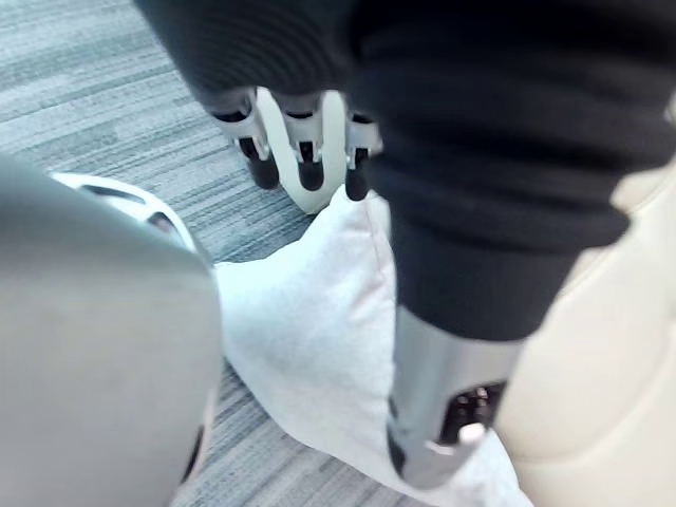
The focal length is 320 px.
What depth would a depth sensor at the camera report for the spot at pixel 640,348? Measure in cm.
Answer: 37 cm
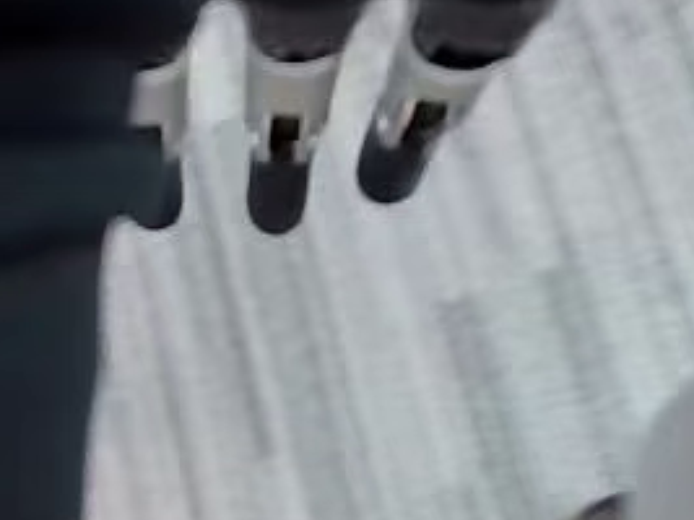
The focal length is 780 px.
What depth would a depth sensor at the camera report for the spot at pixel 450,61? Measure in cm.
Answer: 13 cm
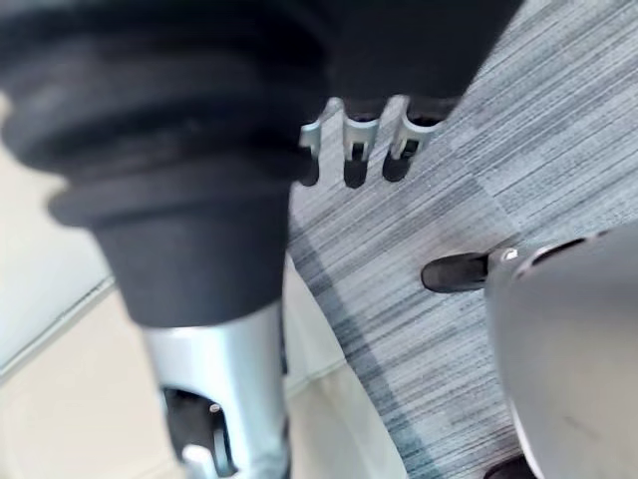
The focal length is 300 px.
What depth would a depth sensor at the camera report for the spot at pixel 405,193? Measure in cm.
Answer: 57 cm
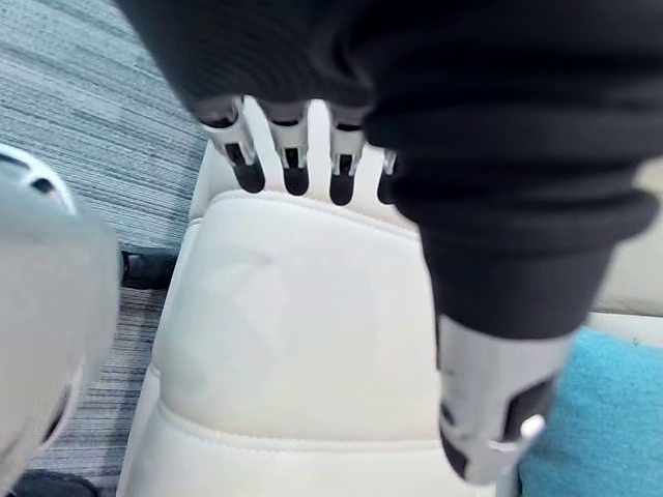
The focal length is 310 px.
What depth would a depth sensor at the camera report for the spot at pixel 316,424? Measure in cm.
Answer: 23 cm
